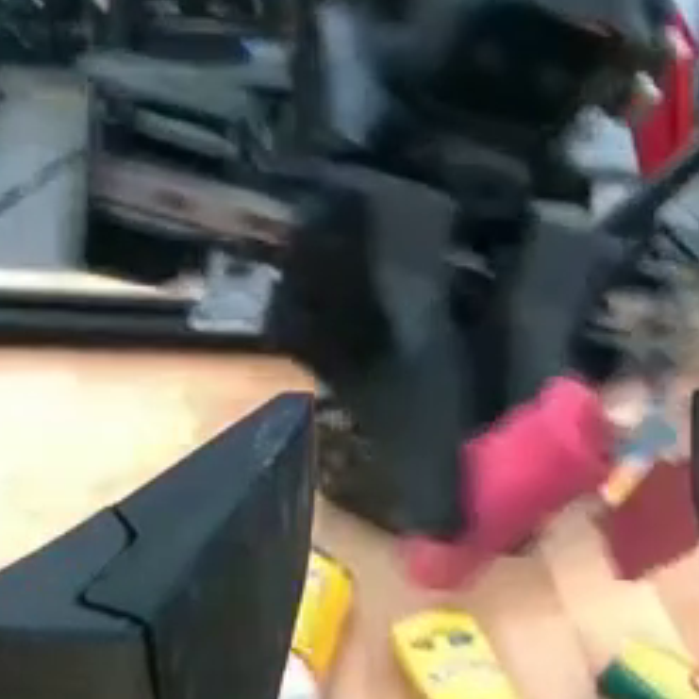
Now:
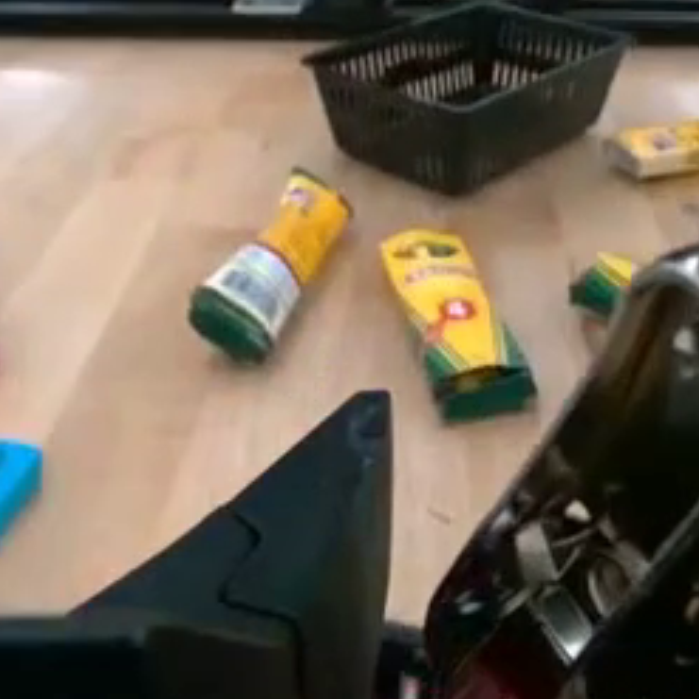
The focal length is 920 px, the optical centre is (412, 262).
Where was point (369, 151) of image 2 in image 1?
[353, 499]
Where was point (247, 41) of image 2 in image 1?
[203, 354]
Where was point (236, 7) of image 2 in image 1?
[191, 321]
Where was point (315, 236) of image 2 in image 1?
[326, 621]
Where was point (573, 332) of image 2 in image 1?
out of view
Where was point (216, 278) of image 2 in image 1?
hidden
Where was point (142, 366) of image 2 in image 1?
out of view
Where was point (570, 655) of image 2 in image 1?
moved
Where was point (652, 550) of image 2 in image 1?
on the gripper
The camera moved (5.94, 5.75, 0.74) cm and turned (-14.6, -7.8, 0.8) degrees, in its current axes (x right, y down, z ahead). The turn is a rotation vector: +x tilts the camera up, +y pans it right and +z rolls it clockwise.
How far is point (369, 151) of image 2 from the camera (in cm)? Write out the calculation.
Match in image 1: (353, 499)
Lens distortion: small
Without the rotation = (353, 499) rotated by (14.6, 7.8, -0.8) degrees = (481, 259)
Shift in x = 481 - 369 = 112 px
Pixels from centre = 481 - 412 = 69 px
Depth = (focal length * move right - pixels from centre * move ahead) / shift = (920 * 5.94 - 69 * 0.74) / 112 = (5464.8 - 51.06) / 112 = 5413.74 / 112 = 48.3 cm
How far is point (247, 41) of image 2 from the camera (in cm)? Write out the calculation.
Match in image 1: (203, 354)
Lens distortion: small
Without the rotation = (203, 354) rotated by (14.6, 7.8, -0.8) degrees = (331, 120)
Shift in x = 331 - 247 = 84 px
Pixels from centre = 331 - 412 = -81 px
Depth = (focal length * move right - pixels from centre * move ahead) / shift = (920 * 5.94 - (-81) * 0.74) / 84 = (5464.8 - (-59.94)) / 84 = 5524.74 / 84 = 65.8 cm
